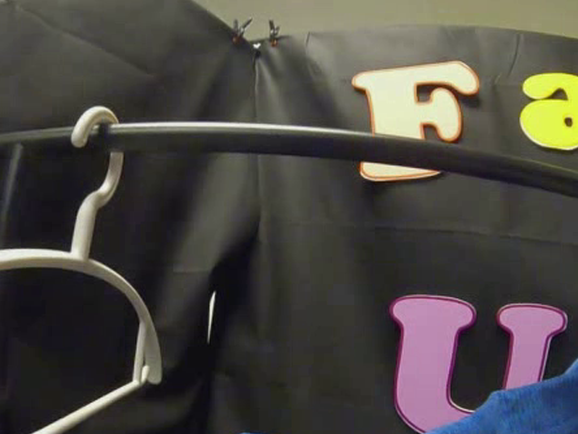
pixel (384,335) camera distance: 0.69 m
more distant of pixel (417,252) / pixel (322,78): Pixel (322,78)
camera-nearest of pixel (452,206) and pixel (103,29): Pixel (103,29)
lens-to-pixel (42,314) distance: 0.44 m
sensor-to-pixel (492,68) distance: 0.79 m
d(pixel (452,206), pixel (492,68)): 0.39 m
